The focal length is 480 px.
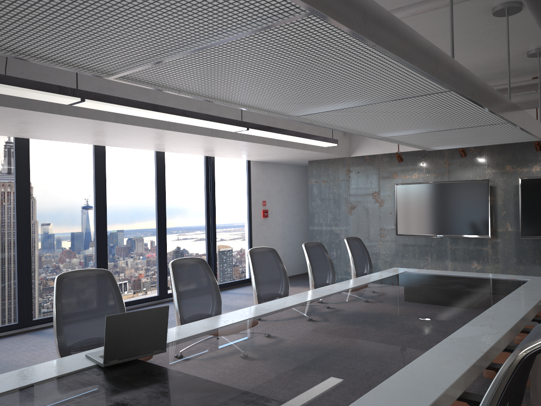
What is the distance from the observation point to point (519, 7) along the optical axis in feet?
14.0

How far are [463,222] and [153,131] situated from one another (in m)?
5.25

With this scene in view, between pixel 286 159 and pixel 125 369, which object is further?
pixel 286 159

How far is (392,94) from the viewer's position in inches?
127

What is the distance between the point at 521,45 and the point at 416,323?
385 centimetres

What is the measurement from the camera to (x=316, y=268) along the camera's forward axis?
17.4 feet

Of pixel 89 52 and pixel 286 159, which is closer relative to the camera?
pixel 89 52

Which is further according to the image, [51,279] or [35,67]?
[51,279]

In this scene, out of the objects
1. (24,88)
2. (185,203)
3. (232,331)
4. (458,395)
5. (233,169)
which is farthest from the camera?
(233,169)

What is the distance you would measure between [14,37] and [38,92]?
5.33ft

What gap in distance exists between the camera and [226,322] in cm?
343

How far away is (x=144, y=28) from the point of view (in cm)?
196

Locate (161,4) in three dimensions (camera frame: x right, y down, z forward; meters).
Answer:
(-0.40, -0.72, 1.72)

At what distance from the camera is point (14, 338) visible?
19.7ft

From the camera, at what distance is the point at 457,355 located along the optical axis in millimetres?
2566

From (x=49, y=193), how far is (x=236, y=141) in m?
2.71

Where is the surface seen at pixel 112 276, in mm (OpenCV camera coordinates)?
(-1133, 525, 3412)

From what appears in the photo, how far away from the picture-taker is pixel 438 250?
833 centimetres

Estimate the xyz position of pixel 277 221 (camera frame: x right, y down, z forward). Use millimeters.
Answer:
(149, 410, 10546)

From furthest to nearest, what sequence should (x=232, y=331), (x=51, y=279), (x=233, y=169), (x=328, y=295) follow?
(x=233, y=169) > (x=51, y=279) > (x=328, y=295) > (x=232, y=331)

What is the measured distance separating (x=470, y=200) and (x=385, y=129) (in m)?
3.91

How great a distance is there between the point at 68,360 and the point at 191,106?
409 cm

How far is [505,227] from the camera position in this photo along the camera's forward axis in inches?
302
